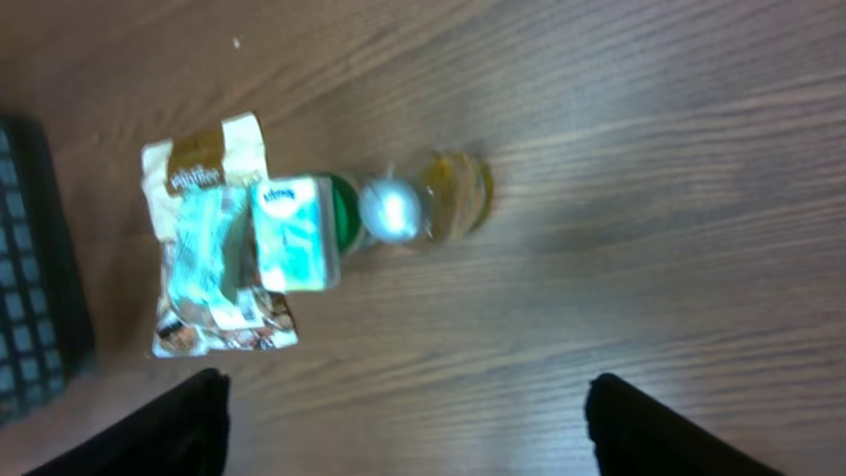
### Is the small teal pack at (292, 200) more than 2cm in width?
yes

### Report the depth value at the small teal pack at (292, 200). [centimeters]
28.2

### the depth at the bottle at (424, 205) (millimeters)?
208

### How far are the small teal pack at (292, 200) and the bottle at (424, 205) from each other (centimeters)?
11.4

